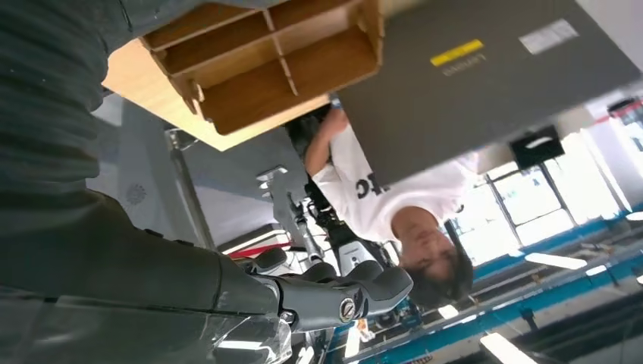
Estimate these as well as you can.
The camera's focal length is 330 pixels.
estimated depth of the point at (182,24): 25.7 cm
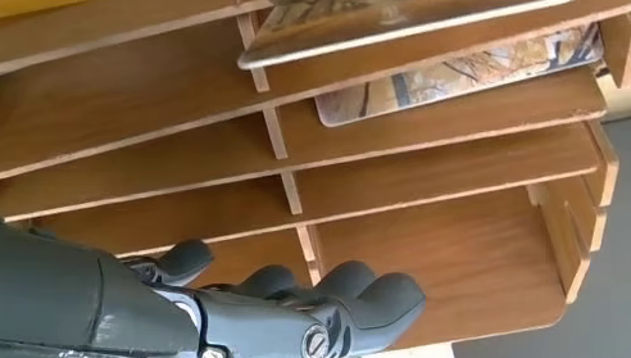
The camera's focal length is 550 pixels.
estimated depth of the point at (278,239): 25.5 cm
